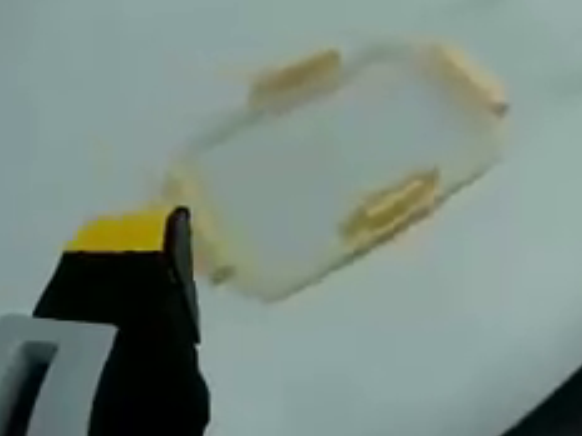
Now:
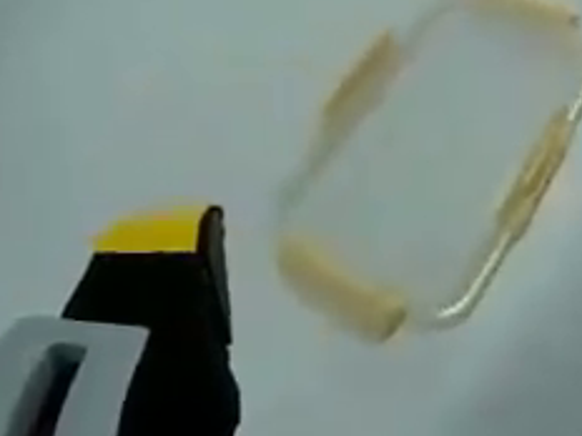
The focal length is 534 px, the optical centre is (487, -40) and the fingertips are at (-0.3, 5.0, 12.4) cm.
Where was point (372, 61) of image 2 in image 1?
[312, 66]
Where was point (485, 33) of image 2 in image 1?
[414, 90]
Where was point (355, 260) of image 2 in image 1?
[220, 214]
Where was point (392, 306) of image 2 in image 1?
[226, 263]
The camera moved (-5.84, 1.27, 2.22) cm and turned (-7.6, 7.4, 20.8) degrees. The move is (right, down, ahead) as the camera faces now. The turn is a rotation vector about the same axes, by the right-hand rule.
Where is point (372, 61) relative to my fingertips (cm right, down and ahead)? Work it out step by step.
Same point in image 1: (312, 66)
Lens distortion: small
Corrected for the turn = (312, 66) rotated by (7.6, -7.4, -20.8) degrees = (277, 67)
Disparity in x = 277 - 372 = -95 px
Pixels from centre = 277 - 487 = -210 px
Depth = (focal length * move right - pixels from centre * move ahead) / disparity = (534 * (-5.84) - (-210) * 2.22) / (-95) = (-3118.56 - (-466.2)) / (-95) = -2652.36 / (-95) = 27.9 cm
Right of the camera ~ -6.2 cm
Down from the camera ~ 5.4 cm
Offset = (right, down, depth) - fingertips = (-6.2, 5.4, 27.9) - (-0.3, 5.0, 12.4) = (-5.9, 0.4, 15.5) cm
Would closing now pinch that exact spot? no
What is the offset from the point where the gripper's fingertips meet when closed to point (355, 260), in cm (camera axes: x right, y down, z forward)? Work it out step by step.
Same point in image 1: (220, 214)
Lens distortion: too large to triangulate
Depth by eye ~ 21.1 cm
Right of the camera ~ -6.1 cm
Down from the camera ~ 13.7 cm
Offset = (right, down, depth) - fingertips = (-6.1, 13.7, 21.1) - (-0.3, 5.0, 12.4) = (-5.8, 8.7, 8.7) cm
Would closing now pinch that exact spot? no
